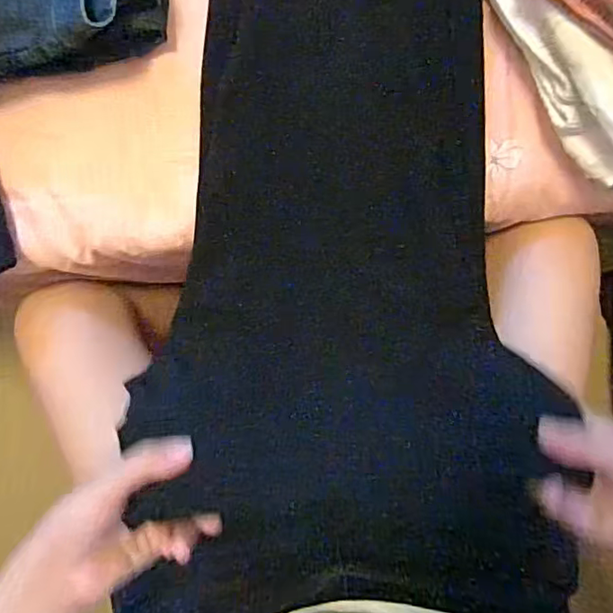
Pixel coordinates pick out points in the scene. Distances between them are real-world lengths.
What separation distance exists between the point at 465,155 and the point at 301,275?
0.190 meters

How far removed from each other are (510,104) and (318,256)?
8.89 inches

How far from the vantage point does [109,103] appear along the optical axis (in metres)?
0.491

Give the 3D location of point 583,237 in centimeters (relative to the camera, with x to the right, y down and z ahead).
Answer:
(27.4, -7.6, 53.6)

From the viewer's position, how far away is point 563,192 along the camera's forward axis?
0.498 meters

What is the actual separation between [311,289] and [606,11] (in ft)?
1.057

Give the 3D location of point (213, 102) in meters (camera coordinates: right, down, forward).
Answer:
(-0.088, -0.196, 0.484)

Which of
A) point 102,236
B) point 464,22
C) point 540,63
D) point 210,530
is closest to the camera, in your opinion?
point 210,530

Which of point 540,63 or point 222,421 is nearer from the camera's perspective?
point 540,63

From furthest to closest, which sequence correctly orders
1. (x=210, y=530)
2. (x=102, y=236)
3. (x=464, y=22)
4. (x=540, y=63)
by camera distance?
1. (x=102, y=236)
2. (x=464, y=22)
3. (x=540, y=63)
4. (x=210, y=530)

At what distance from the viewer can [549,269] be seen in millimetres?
543

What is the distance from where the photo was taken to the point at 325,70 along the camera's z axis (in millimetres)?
487

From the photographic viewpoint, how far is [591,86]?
376mm

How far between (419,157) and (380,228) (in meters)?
0.077

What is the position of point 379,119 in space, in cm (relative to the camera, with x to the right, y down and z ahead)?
(7.0, -18.5, 49.8)

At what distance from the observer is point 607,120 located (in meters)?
0.380

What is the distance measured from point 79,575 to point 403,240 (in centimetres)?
35.5

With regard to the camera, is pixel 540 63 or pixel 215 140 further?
pixel 215 140

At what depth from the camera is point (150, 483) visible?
33.9cm

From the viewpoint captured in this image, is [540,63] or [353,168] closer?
[540,63]

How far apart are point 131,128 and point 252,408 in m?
0.282

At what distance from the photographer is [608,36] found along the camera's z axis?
34.9cm

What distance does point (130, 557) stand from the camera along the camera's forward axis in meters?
0.365
